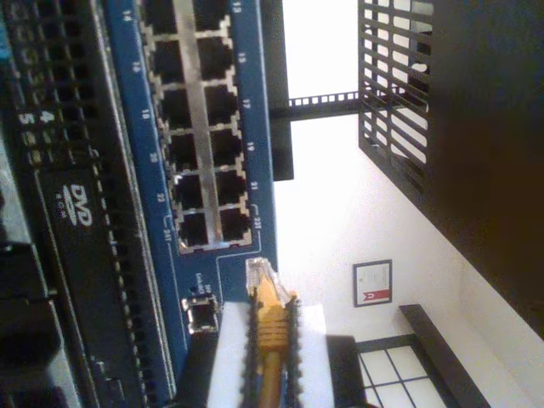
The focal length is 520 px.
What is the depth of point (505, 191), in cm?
31.3
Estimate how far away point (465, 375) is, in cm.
281.3
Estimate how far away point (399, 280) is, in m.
3.176
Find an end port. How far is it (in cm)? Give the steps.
Pixel: (235, 223)
Endpoints: (233, 209), (237, 240)
Size in the image = sqrt((237 - 233)^2 + (240 - 209)^2) = 31 px
Physical size ≈ 1.1 cm
Depth = focal length * physical size / size in the image = 520 * 1.1 / 31 = 18.5 cm
